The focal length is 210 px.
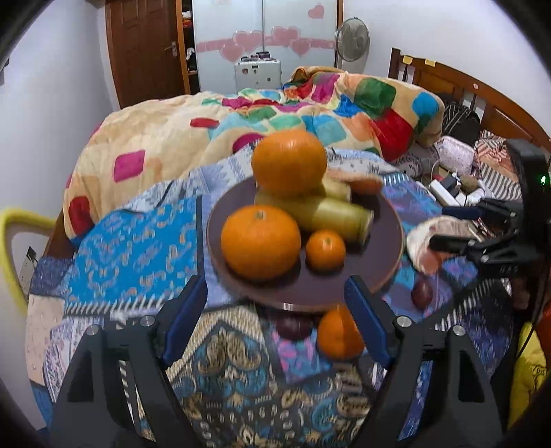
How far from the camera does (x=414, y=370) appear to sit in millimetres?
42

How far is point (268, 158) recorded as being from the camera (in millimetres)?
163

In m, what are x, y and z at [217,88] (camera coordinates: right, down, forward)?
(-0.541, -1.216, 1.599)

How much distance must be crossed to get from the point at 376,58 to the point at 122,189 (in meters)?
1.970

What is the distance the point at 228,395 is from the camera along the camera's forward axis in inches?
4.29

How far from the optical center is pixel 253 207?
16.8 cm

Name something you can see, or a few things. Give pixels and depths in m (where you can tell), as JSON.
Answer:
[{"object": "dark brown plate", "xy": [385, 221], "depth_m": 0.201}, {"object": "wooden headboard", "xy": [464, 82]}, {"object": "loose tangerine", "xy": [339, 332], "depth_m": 0.115}, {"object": "dark red fruit", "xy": [292, 327], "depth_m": 0.139}, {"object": "small tangerine", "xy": [325, 249], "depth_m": 0.161}, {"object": "colourful blanket", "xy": [309, 103]}]

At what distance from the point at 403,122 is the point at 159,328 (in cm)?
67.6

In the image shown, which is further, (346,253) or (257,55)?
(257,55)

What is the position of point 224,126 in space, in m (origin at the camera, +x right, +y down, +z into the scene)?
(-0.119, -0.216, 0.435)

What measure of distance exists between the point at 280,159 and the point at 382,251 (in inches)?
4.87

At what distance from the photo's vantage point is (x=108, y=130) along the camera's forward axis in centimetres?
44.7

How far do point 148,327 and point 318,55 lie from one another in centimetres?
231.5

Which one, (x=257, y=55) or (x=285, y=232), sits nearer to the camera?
(x=285, y=232)

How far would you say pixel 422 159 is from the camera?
580 millimetres

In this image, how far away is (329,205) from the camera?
183mm

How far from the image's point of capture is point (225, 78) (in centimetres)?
155.5

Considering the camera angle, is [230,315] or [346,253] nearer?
[230,315]
